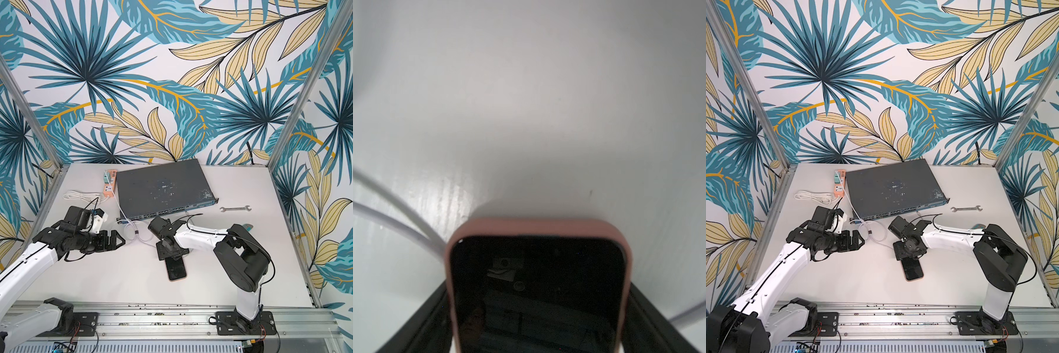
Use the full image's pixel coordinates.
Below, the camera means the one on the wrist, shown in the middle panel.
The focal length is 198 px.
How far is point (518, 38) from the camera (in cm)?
7.1
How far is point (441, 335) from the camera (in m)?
0.079
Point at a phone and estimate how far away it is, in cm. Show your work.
Pixel: (537, 290)
Opposite edges: (446, 285), (630, 285)
Size in the image = 630 - 446 = 184 px
True size ≈ 7.4 cm
Distance = focal length · true size / size in the image = 198 · 7.4 / 184 = 8.0 cm
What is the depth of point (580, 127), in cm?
7.9
